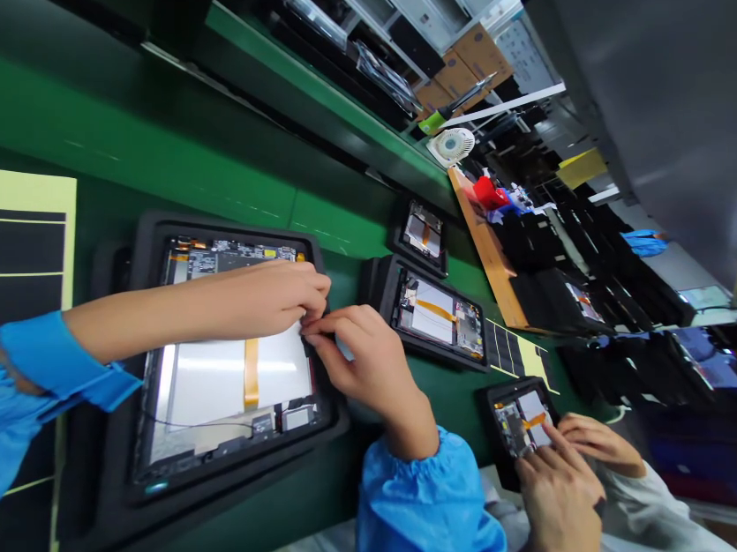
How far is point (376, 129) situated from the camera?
73.3 centimetres

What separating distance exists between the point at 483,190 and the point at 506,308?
1.972 ft

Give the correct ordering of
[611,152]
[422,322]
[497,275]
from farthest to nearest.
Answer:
[611,152] → [497,275] → [422,322]

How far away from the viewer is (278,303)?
0.639 ft

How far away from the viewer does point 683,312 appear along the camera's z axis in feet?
2.14

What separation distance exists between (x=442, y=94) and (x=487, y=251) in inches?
109.34

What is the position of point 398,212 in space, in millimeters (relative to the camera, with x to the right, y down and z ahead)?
(62, -175, 556)

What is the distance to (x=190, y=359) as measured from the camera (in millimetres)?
199

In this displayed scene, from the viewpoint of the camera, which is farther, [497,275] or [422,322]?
[497,275]

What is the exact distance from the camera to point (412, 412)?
0.25 metres

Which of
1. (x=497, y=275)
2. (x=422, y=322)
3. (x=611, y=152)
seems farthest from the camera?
(x=611, y=152)

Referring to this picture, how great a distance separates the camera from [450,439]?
27.1 centimetres

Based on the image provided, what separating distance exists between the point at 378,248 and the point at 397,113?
70.7 cm

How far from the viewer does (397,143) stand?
80.7 cm

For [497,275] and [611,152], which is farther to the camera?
[611,152]

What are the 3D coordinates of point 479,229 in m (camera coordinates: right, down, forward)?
(0.325, -0.182, 0.784)

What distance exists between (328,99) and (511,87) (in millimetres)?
4174

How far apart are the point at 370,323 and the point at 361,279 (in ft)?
0.49

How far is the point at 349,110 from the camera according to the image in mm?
668

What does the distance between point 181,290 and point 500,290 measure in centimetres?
67.9

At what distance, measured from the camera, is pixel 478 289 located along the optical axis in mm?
675

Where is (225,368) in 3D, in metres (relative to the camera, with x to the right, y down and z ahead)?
(-0.104, 0.089, 0.209)
